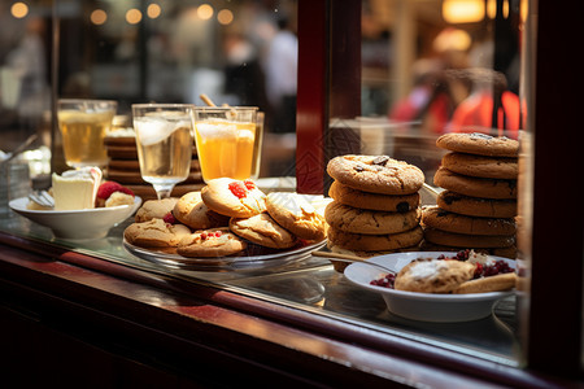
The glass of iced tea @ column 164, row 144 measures 7.6cm across.
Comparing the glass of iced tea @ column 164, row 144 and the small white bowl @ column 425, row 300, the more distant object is the glass of iced tea.
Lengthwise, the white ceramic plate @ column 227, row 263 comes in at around 20.9cm.
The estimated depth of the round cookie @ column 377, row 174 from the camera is 107.3cm.
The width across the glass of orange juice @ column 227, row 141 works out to 8.4cm.
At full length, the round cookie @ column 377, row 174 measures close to 10.2cm.
